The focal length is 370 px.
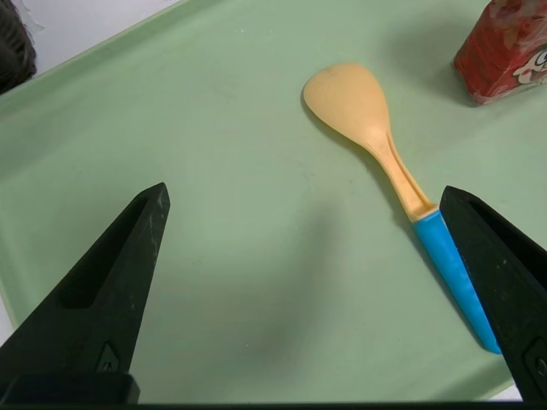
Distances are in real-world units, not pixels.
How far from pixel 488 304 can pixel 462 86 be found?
6.10 inches

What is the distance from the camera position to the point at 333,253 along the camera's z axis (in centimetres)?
19.6

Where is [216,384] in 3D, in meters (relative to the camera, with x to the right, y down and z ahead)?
(-0.029, 0.093, 0.189)

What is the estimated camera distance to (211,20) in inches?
9.03

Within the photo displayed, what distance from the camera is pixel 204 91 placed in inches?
8.69

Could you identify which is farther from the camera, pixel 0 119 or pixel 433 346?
pixel 0 119

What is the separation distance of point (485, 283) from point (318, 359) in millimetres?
112

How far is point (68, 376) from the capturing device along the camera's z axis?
60 millimetres

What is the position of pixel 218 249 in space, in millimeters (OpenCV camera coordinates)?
(-30, 24, 202)

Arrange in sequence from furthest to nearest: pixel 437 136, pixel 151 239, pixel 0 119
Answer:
pixel 0 119, pixel 437 136, pixel 151 239

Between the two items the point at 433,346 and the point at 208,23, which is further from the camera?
the point at 208,23

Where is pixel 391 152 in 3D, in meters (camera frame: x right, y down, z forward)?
(0.063, -0.028, 0.194)

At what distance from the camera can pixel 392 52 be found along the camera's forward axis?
0.707 ft

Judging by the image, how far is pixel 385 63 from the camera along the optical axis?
8.45 inches

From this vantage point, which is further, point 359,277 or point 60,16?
point 60,16

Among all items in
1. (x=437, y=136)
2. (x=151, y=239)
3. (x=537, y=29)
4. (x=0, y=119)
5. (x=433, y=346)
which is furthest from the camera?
(x=0, y=119)

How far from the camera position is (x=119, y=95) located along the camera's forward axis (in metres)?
0.225

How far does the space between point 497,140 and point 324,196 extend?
100mm

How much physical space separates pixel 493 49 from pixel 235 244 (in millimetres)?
159

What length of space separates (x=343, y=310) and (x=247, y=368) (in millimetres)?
58

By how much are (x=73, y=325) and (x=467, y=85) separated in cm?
21.4

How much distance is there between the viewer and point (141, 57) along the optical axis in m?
0.229

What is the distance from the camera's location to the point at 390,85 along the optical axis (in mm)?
212
